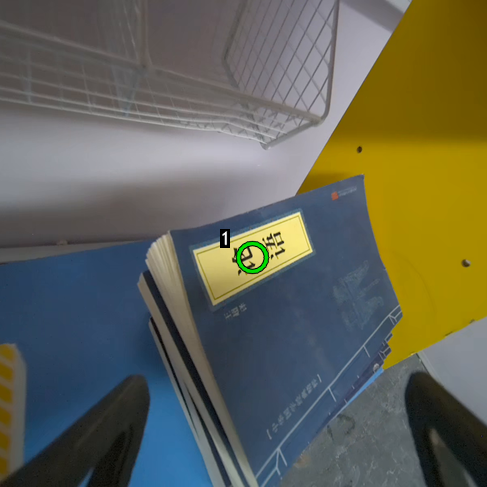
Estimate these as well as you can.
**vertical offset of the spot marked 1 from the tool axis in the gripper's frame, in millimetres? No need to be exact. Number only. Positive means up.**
3

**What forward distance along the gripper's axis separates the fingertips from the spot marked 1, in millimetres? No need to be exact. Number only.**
84

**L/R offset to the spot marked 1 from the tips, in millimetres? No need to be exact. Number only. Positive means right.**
-10

